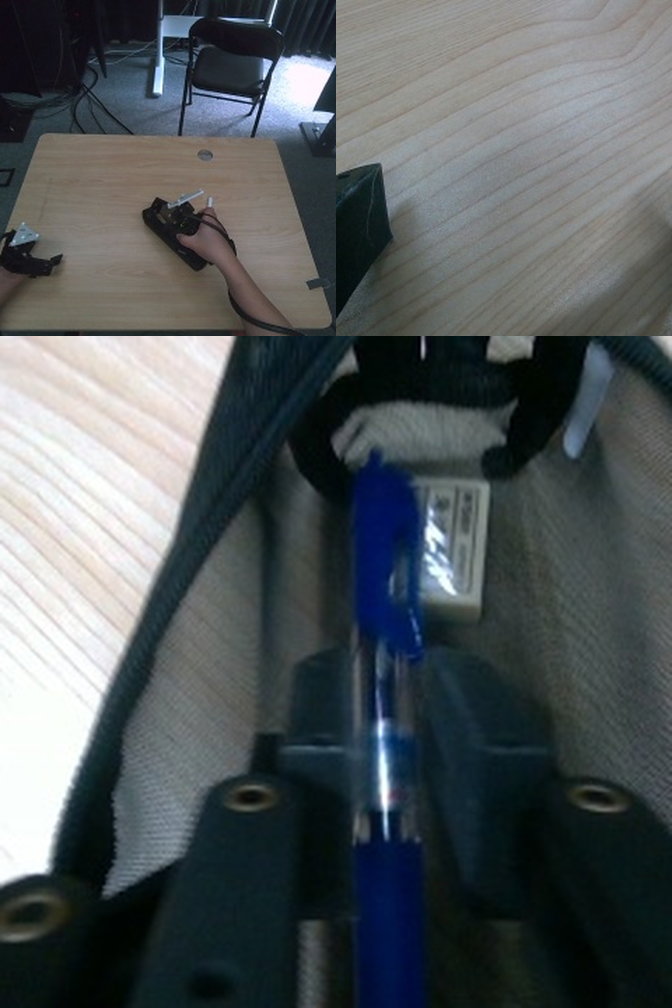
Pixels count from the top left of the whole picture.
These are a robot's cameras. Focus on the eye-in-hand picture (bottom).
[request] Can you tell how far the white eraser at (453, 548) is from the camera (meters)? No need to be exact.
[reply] Approximately 0.14 meters.
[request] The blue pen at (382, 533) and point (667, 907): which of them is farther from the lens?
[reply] The blue pen at (382, 533).
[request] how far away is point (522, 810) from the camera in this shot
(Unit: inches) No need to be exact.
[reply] Approximately 3 inches.
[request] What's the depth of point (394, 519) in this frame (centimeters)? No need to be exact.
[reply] Approximately 13 centimeters.
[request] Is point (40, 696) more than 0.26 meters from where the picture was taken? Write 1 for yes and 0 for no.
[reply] 0
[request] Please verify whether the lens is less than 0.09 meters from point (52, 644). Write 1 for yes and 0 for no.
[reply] 0
